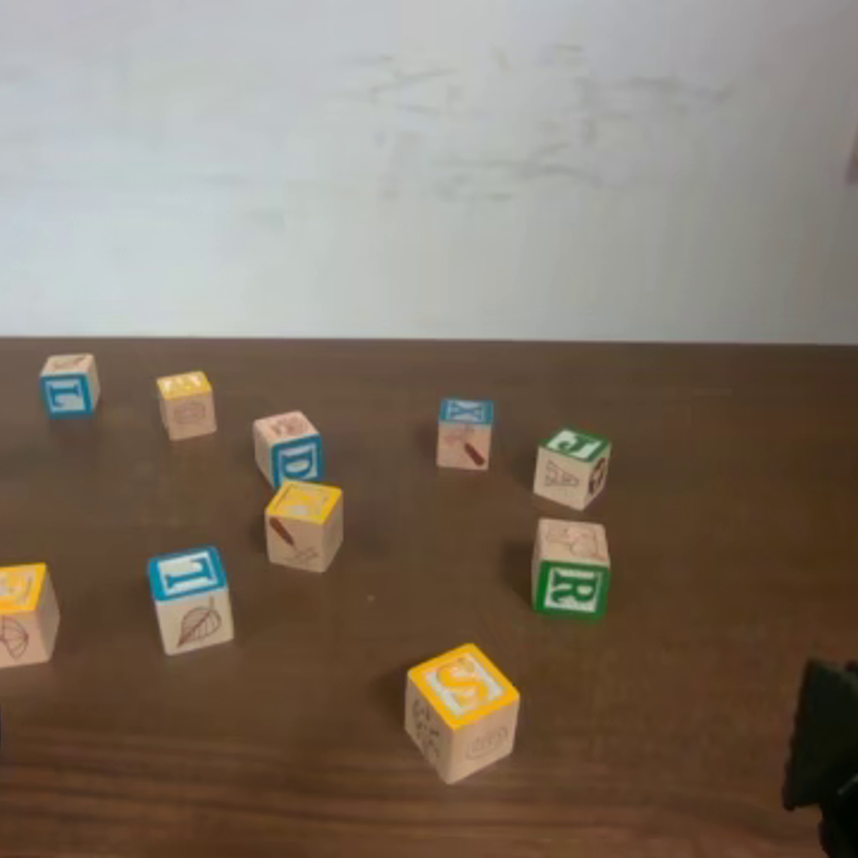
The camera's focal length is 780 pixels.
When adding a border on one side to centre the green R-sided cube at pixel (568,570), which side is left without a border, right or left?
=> left
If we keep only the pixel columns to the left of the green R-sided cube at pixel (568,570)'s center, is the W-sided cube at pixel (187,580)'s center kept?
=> yes
